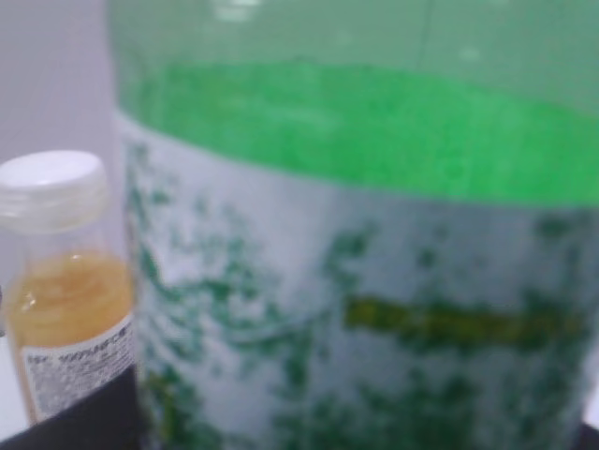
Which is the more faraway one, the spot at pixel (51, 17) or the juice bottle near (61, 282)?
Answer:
spot at pixel (51, 17)
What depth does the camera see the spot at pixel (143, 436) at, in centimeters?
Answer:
6.5
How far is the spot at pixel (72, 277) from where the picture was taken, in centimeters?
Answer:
18.2
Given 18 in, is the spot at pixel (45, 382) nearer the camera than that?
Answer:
yep
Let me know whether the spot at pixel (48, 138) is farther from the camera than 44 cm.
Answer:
nope
